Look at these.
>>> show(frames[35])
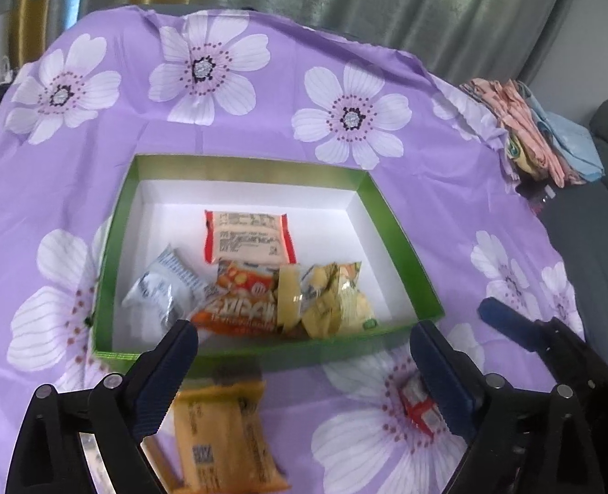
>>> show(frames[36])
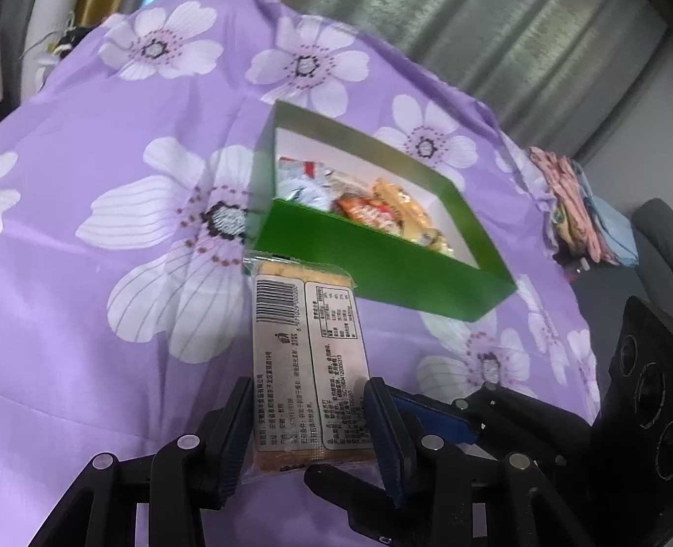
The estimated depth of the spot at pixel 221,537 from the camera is ninety-three millimetres.
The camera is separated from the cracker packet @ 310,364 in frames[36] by one hundred twenty-one millimetres.
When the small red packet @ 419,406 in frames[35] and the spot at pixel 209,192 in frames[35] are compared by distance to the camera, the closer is the small red packet @ 419,406 in frames[35].
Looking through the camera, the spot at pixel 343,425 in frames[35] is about two hundred one millimetres away.
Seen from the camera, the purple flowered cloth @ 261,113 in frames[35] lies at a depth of four hundred seventy-two millimetres.
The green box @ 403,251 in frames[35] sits two hundred seventy-three millimetres from the camera.
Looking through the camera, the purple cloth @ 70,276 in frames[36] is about one hundred thirty-three millimetres away.
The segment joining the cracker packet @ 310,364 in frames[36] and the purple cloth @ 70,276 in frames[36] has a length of one hundred fifty-eight millimetres.
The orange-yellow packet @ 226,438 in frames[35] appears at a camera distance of one hundred fifty millimetres.
